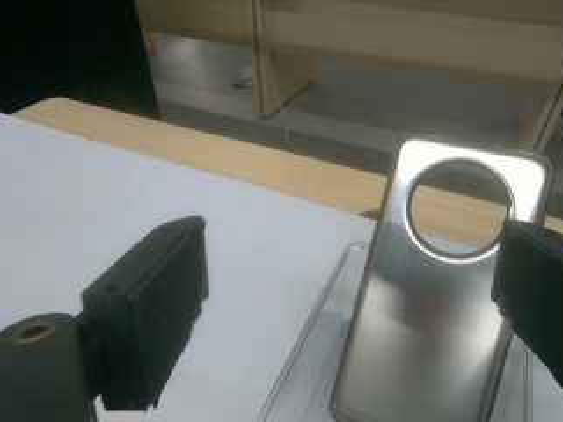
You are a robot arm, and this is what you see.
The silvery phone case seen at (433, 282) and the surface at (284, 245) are 14.8 cm apart.
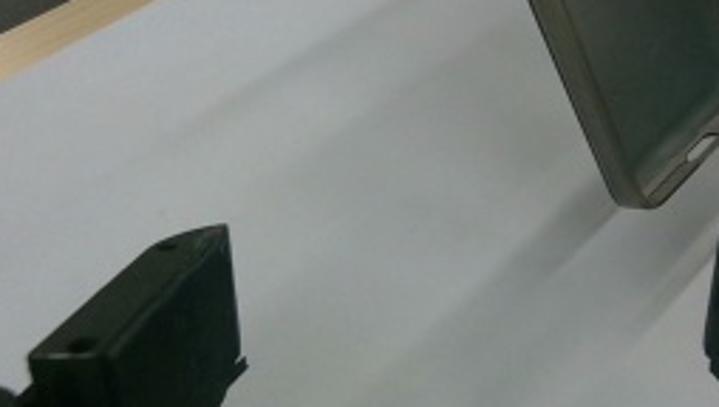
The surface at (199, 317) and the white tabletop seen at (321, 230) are 16.0 cm apart.
